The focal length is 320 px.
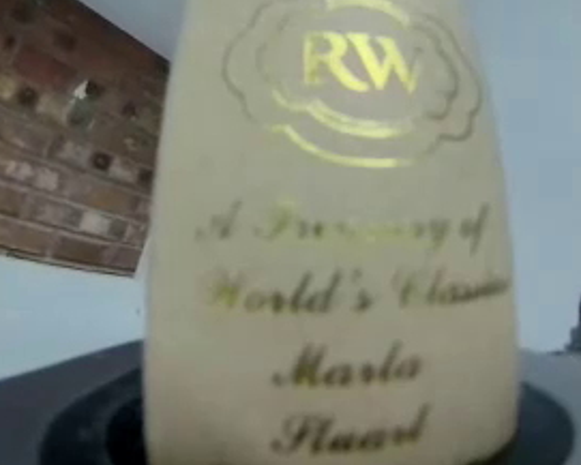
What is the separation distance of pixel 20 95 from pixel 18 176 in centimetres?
13.9

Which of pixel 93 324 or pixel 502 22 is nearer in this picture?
pixel 93 324

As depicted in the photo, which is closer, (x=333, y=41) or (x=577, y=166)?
(x=333, y=41)

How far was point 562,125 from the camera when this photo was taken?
52.5 cm

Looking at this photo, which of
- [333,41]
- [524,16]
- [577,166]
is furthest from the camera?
[524,16]

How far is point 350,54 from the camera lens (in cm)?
5.6

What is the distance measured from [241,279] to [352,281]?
0.063ft

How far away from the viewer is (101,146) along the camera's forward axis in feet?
1.83

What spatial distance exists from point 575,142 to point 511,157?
142 mm

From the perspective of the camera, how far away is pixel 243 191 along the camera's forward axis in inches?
2.27

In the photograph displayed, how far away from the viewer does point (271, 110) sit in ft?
0.19

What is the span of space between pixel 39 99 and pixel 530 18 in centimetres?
108.1

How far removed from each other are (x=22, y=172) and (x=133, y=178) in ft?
0.71

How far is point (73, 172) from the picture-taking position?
53.7 cm

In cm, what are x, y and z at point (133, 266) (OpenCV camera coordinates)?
(-34.7, 8.5, 69.6)

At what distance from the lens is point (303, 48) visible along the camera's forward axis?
56mm

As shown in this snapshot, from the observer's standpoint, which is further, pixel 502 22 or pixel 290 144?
pixel 502 22

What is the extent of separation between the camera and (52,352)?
39.6 centimetres

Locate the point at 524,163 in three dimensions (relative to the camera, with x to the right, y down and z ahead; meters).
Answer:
(0.486, -0.125, 0.570)

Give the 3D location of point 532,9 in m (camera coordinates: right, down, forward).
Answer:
(0.612, -0.530, 0.559)

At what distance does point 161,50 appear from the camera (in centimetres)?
49.5

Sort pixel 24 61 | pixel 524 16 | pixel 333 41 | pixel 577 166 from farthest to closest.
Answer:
pixel 524 16, pixel 577 166, pixel 24 61, pixel 333 41
